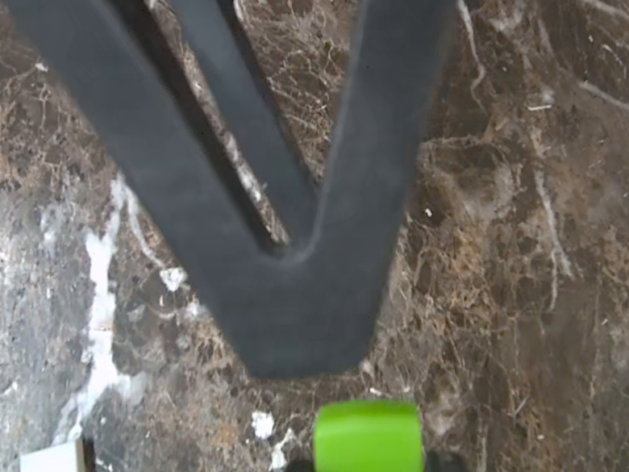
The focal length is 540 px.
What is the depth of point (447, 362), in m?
0.22
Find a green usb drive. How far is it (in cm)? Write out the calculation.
Location: (367, 462)
Edges: (314, 465), (424, 462)
Size in the image = √((424 - 314)² + (465 - 462)²) = 110 px
Physical size ≈ 1.8 cm
Distance from the camera = focal length × physical size / size in the image = 540 × 1.8 / 110 = 8.8 cm
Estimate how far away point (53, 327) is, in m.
0.20
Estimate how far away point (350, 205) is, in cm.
6.2
